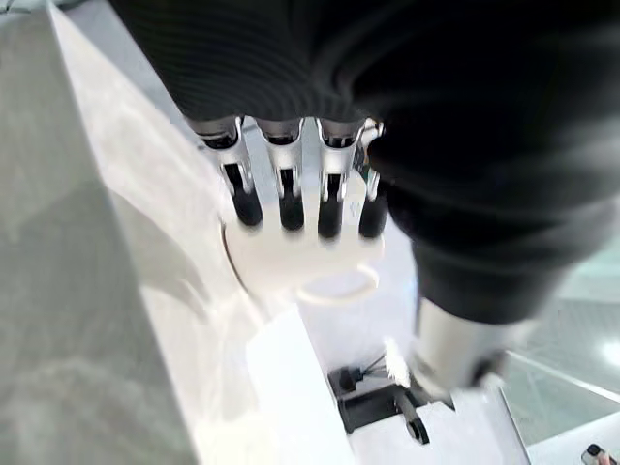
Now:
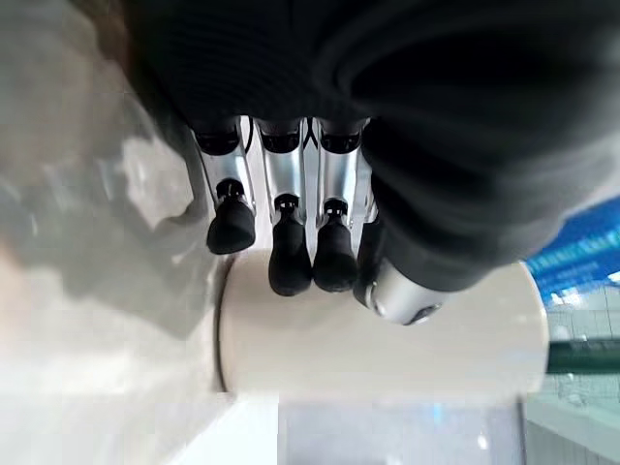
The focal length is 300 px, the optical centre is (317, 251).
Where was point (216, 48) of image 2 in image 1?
on the gripper
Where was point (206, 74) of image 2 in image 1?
on the gripper
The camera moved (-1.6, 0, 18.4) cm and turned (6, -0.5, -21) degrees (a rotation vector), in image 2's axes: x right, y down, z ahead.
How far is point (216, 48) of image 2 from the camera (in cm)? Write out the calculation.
In image 1: it moves with the camera, so can't triangulate
Estimated depth: about 6.3 cm
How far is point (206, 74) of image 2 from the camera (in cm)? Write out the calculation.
In image 1: it moves with the camera, so can't triangulate
Estimated depth: about 7.2 cm
